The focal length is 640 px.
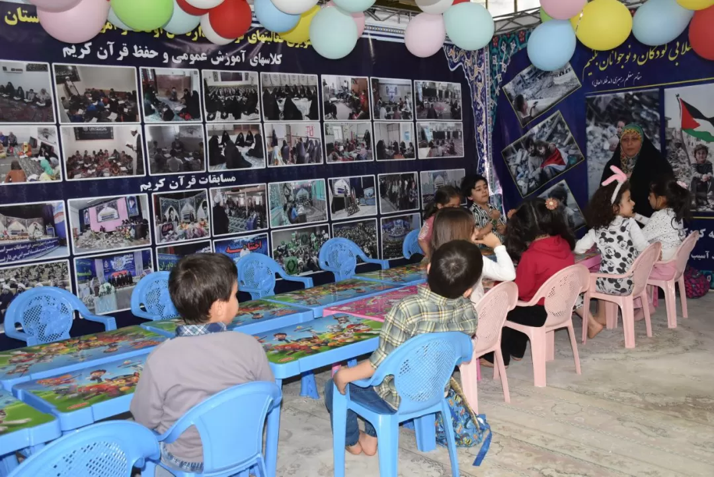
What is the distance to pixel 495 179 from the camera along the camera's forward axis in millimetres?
7918

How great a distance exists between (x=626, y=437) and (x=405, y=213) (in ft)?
13.4

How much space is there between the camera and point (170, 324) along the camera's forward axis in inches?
137

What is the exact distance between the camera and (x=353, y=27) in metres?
4.96

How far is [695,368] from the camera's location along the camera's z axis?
14.2 ft

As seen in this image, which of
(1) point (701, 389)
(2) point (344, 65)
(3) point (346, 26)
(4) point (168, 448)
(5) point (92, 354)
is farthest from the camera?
(2) point (344, 65)

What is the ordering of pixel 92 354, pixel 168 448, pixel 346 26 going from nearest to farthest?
pixel 168 448 → pixel 92 354 → pixel 346 26

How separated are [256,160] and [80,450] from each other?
431 cm

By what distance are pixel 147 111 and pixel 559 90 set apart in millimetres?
4475

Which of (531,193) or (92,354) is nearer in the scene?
(92,354)

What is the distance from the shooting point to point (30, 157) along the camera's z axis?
4.57 m

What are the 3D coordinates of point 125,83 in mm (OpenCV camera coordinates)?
(-1800, -1204, 4980)

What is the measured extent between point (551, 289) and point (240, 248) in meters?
2.90

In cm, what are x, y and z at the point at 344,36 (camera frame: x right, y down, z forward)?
(-10, -155, 490)

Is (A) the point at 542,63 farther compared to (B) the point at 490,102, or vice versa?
(B) the point at 490,102

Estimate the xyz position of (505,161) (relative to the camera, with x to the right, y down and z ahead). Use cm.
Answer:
(180, -94, 779)

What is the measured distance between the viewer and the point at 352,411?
10.2ft

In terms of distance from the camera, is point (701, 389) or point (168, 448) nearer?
point (168, 448)

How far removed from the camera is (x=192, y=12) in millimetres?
4410

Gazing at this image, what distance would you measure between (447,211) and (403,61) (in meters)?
4.00

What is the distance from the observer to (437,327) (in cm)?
271

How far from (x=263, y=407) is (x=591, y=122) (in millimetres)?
5803

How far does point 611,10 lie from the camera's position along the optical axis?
4980 millimetres
